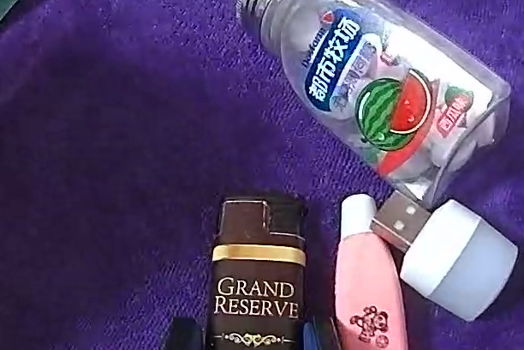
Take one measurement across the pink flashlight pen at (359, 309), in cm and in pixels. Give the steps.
True span ≈ 1.6 cm
Opposite edges: (336, 312), (402, 304)
Span in the image = sqrt((402 - 336)^2 + (312 - 304)^2) = 66 px
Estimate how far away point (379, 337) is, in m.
0.11
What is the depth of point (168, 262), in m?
0.14
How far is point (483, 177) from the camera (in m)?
0.14
